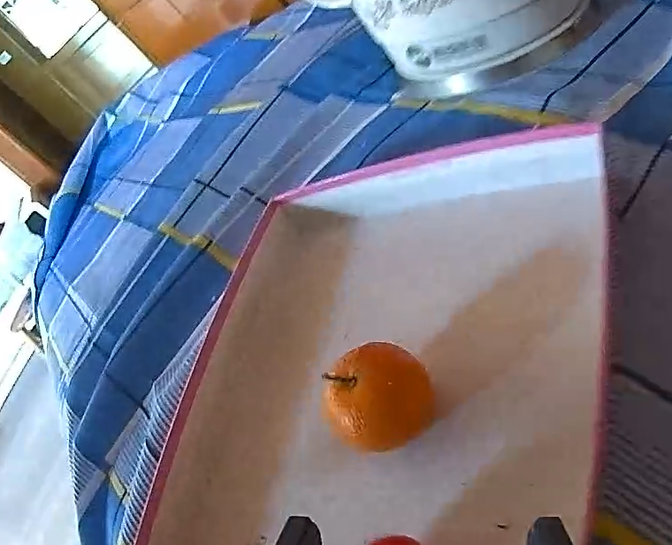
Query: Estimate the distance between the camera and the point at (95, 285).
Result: ~52.9 centimetres
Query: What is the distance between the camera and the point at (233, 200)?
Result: ~39.1 centimetres
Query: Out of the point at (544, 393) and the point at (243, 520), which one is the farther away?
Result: the point at (243, 520)
